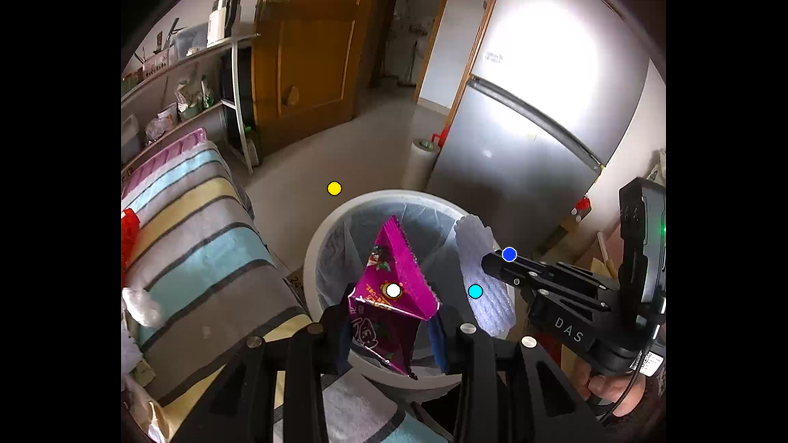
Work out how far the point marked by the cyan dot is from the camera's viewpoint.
16.5 cm
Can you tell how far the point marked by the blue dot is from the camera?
15.7 cm
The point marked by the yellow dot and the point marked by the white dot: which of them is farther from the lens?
the point marked by the yellow dot
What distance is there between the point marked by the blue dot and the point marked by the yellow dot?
90.6 cm
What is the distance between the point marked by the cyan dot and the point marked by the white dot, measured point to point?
11.2 cm
